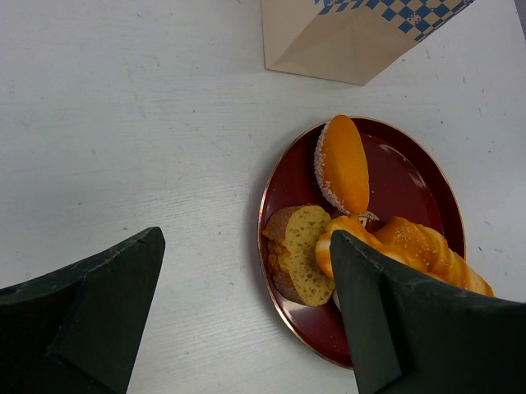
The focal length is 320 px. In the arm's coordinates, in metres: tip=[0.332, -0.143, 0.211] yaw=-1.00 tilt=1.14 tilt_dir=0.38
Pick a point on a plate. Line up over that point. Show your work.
Plate: pixel (403, 181)
Spot straight below the gripper: (180, 254)
Gap right in the image ~ 0.297 m
Gap up in the image ~ 0.105 m
Image right, in the arm's axes = (cos(yaw), sin(yaw)) = (cos(-1.00), sin(-1.00)) = (0.540, -0.841)
Image up, in the arm's axes = (-sin(yaw), cos(yaw)) = (0.841, 0.540)
Move = gap right * image right + gap up * image up = 0.297 * (0.540, -0.841) + 0.105 * (0.841, 0.540) = (0.249, -0.193) m
Target = tip + move = (0.332, -0.143) + (0.249, -0.193) = (0.581, -0.336) m
Distance to move = sqrt(0.249**2 + (-0.193)**2) = 0.315 m
Lined up to begin with (within 0.02 m)? 0.315 >= 0.02, so no
